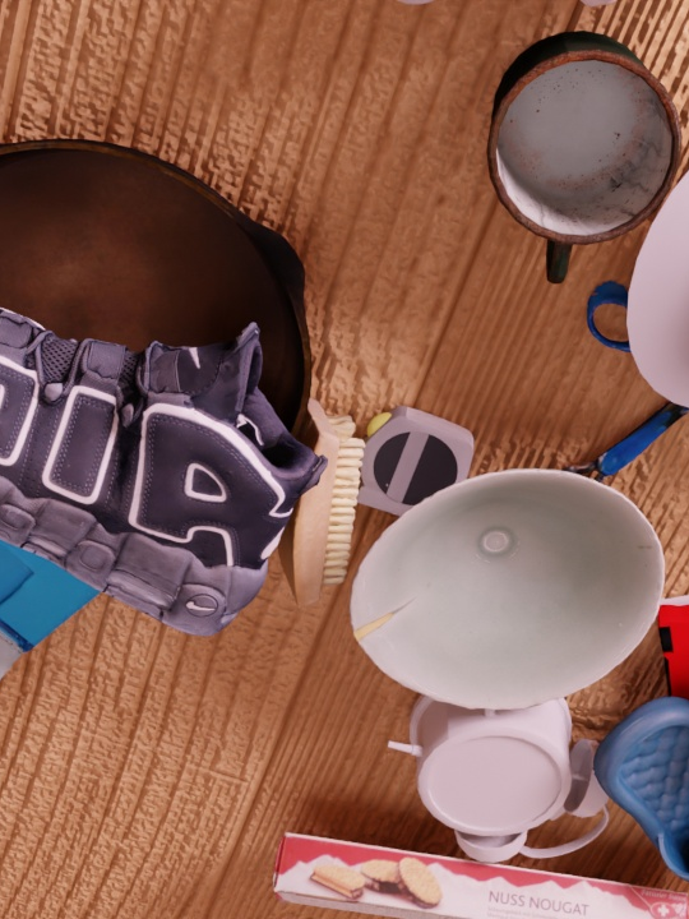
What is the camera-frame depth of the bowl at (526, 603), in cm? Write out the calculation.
Edges: (349, 593), (663, 593)
Actual size across the line of sight ≈ 17.9 cm
Size in the image = 663 - 349 = 314 px
Focal length ≈ 1170 px
Depth = focal length · actual size / size in the image = 1170 · 17.9 / 314 = 66.7 cm
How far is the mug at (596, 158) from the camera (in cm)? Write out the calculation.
Edges: (525, 49), (632, 230)
Actual size across the line of sight ≈ 10.0 cm
Size in the image = √((632 - 525)² + (230 - 49)²) = 210 px
Depth = focal length · actual size / size in the image = 1170 · 10.0 / 210 = 55.7 cm
